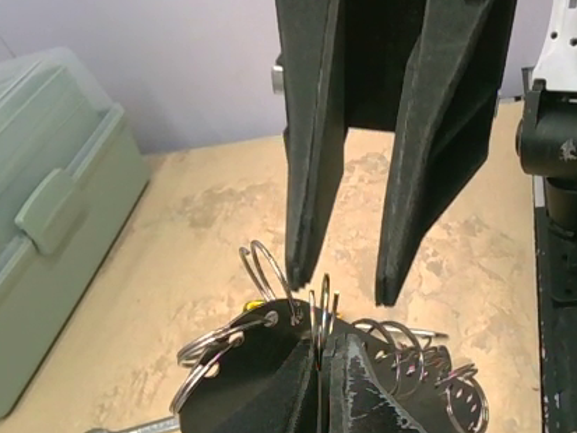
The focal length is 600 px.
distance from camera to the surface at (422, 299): 55cm.
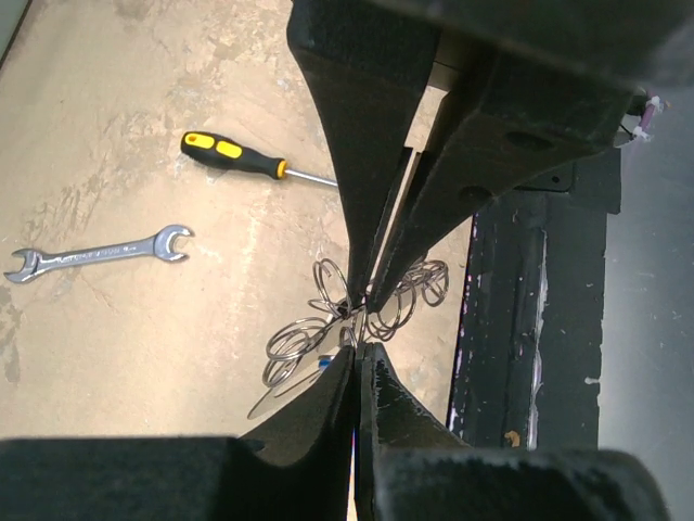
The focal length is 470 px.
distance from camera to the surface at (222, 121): 48cm.
